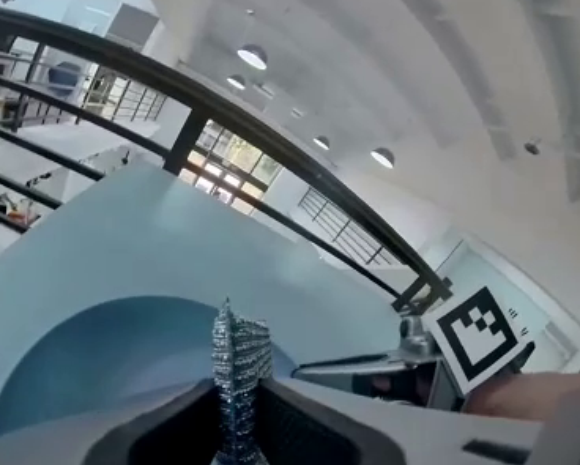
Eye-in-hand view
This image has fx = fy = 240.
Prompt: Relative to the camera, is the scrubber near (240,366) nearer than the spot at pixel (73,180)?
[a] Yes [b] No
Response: a

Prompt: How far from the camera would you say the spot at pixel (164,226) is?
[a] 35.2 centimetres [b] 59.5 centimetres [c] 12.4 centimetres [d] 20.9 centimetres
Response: a

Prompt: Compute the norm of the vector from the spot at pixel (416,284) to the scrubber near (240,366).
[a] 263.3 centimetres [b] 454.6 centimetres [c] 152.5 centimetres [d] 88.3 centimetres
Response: c

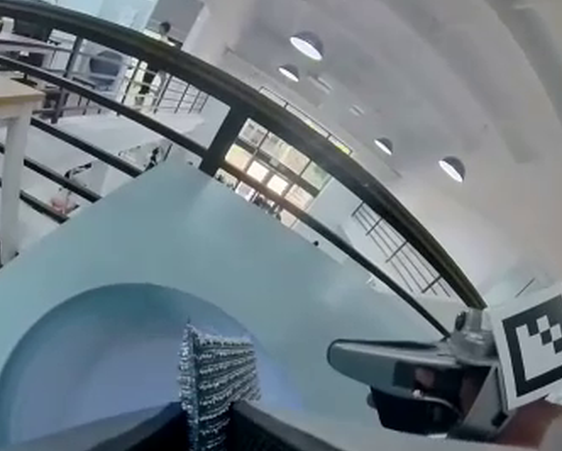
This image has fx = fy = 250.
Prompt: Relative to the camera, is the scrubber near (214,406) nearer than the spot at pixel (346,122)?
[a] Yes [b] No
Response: a

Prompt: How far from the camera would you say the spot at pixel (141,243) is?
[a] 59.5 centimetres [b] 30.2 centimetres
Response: b

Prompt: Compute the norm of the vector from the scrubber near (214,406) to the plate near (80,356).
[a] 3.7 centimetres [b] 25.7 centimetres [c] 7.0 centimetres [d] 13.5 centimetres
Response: d

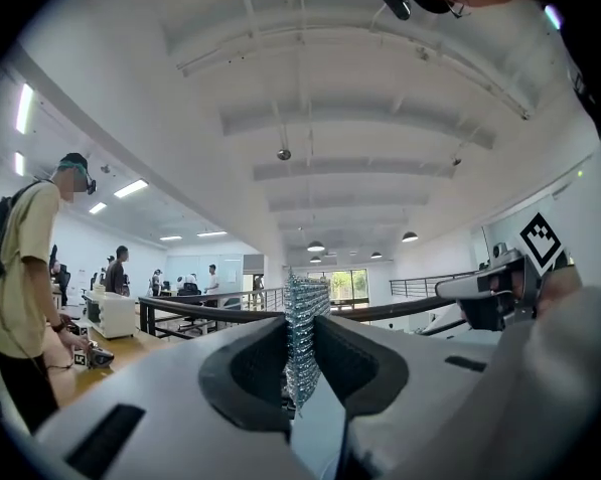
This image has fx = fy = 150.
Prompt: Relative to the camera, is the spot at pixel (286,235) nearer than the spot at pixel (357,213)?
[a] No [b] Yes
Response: a

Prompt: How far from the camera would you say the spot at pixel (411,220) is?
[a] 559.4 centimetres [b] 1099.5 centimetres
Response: a

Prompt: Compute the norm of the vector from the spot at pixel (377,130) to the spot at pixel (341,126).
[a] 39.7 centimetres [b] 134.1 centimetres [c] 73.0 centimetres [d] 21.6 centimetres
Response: c

